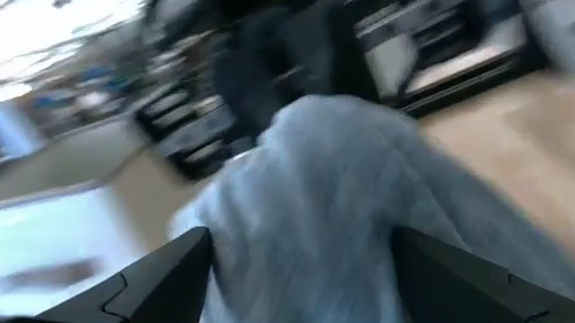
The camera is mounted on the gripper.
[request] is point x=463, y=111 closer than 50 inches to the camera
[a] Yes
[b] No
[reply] a
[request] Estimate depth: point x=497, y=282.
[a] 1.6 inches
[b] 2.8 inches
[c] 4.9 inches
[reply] b
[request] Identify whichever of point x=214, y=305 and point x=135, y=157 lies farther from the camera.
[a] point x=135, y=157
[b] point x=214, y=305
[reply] a
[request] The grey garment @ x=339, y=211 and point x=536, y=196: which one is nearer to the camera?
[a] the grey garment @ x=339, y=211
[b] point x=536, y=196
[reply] a
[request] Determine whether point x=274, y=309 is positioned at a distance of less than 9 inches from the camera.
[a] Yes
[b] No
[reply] a
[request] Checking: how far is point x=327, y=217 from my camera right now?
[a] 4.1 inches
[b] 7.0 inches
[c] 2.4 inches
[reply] a
